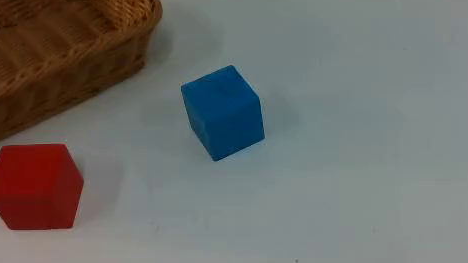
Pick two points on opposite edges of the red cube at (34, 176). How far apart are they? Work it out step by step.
True size ≈ 6.5 cm
Edges: (34, 145), (34, 229)
Size in the image = 229 − 145 = 84 px
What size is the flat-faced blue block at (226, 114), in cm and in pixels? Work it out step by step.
True size ≈ 6.7 cm
Edges: (208, 75), (241, 148)
Size in the image = √((241 − 208)² + (148 − 75)²) = 80 px
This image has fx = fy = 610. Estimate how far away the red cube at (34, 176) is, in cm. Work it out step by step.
Depth = focal length × true size ÷ size in the image = 610 × 6.5 ÷ 84 = 47.2 cm
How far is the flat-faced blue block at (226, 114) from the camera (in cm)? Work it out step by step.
Depth = focal length × true size ÷ size in the image = 610 × 6.7 ÷ 80 = 51.1 cm
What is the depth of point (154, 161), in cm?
51.9
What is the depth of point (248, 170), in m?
0.51
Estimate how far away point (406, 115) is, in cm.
53.9
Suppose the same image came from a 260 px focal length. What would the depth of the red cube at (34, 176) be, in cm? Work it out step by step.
Depth = focal length × true size ÷ size in the image = 260 × 6.5 ÷ 84 = 20.1 cm
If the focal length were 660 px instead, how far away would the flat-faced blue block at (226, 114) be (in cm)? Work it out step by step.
Depth = focal length × true size ÷ size in the image = 660 × 6.7 ÷ 80 = 55.3 cm
